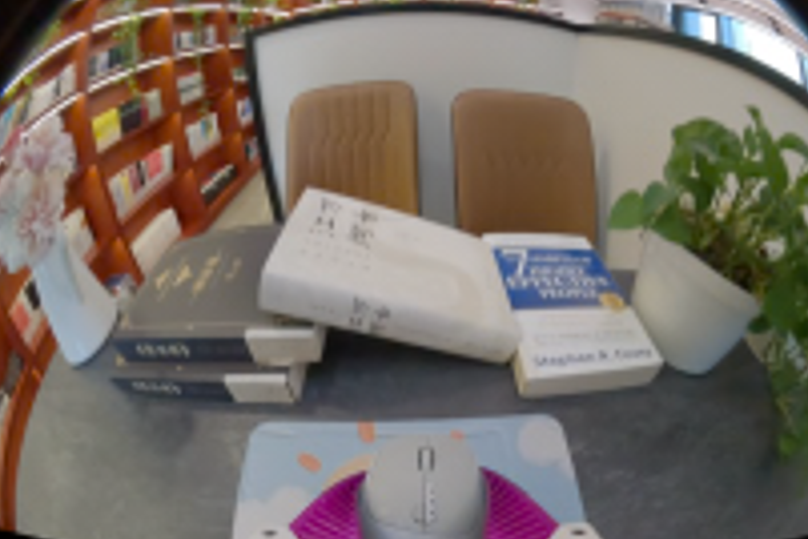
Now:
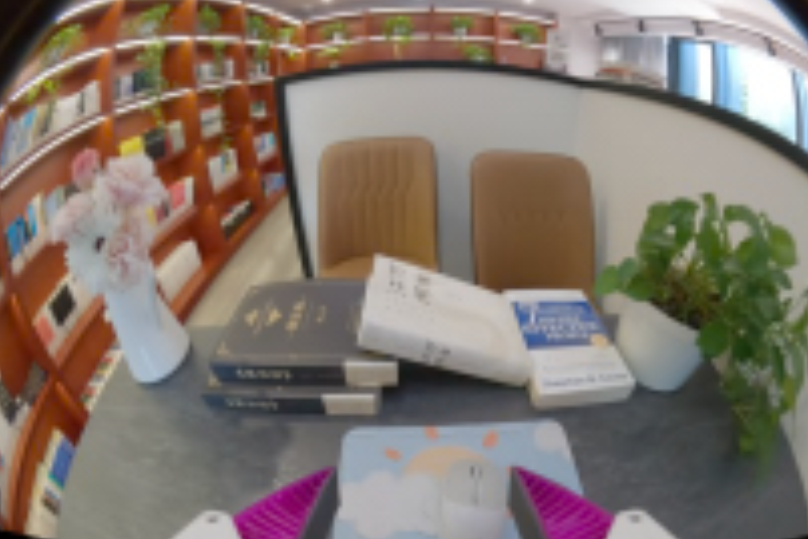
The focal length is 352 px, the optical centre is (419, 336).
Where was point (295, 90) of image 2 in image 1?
[266, 42]
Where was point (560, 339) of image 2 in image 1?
[559, 298]
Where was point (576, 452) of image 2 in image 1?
[579, 464]
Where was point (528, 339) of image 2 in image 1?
[513, 297]
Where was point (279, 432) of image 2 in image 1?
[182, 424]
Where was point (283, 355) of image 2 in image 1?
[180, 325]
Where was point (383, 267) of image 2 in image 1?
[312, 201]
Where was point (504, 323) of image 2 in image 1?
[480, 274]
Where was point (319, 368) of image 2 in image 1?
[218, 340]
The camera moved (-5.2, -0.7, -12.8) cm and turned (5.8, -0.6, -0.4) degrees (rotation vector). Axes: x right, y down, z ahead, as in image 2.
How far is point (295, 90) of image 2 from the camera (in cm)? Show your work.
In image 1: (266, 42)
Lens distortion: too large to triangulate
Estimated depth ≈ 99.2 cm
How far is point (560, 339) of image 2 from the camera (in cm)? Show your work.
In image 1: (559, 298)
Lens distortion: too large to triangulate
Estimated depth ≈ 45.2 cm
